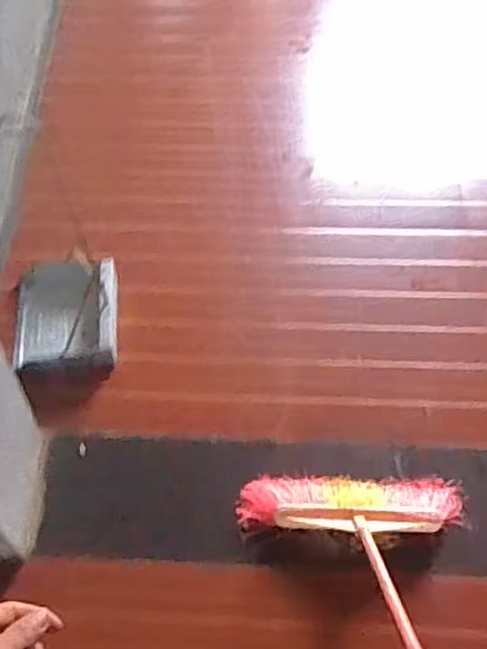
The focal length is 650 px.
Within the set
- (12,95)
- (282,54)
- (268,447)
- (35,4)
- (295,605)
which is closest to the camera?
(295,605)

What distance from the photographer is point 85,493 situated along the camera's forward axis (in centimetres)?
130.4

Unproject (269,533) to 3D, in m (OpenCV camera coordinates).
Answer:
(0.048, 0.413, 1.258)

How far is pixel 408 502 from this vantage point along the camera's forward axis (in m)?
1.29

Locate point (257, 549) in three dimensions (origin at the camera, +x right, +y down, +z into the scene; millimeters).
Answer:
(26, 447, 1261)

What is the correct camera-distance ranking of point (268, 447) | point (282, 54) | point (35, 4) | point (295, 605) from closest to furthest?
point (295, 605) < point (268, 447) < point (35, 4) < point (282, 54)

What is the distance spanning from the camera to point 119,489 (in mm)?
1338

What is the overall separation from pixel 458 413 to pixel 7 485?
0.94 m

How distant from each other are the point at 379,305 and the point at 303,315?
180 mm

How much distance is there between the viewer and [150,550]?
52.73 inches

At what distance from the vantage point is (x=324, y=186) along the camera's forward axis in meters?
1.86

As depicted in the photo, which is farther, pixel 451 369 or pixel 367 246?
pixel 367 246

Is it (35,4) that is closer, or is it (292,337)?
(292,337)

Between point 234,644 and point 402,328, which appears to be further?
point 402,328

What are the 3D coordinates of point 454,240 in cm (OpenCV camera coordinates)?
(54.0, -20.9, 180.7)

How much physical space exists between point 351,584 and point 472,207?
3.529 feet

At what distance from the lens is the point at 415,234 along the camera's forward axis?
5.888 ft

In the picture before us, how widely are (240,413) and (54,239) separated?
73.2 cm

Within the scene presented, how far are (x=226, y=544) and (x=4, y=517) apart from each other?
0.53m

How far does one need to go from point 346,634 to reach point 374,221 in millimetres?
1045

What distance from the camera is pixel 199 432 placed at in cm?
141.3

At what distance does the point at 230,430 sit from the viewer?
1.43 m

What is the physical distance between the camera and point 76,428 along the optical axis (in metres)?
1.32
